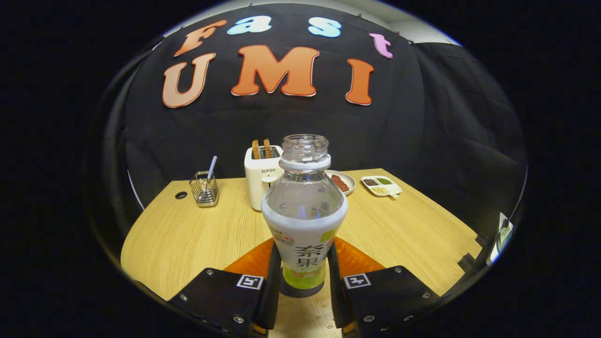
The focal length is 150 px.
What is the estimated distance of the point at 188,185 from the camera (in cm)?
50.2

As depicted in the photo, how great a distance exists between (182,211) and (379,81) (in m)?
1.09

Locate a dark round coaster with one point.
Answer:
(300,291)

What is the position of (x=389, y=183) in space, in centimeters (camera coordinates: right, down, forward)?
(35.9, 4.0, 58.3)

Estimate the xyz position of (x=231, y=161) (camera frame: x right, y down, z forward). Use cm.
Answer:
(-31.0, -6.5, 60.1)

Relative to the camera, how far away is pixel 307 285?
136mm

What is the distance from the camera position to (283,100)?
55.1 cm

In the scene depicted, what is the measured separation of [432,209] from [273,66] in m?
0.90

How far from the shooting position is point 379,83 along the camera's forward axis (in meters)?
0.62

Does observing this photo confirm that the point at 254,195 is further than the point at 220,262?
Yes

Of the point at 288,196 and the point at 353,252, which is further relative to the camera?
the point at 353,252

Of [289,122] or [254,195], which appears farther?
[289,122]

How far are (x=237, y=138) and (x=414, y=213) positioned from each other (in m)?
0.74

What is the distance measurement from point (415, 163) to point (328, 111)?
842 mm

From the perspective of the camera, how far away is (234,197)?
17.89 inches

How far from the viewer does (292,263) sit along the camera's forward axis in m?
0.11

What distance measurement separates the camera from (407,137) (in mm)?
823

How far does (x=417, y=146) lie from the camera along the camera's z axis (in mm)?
883
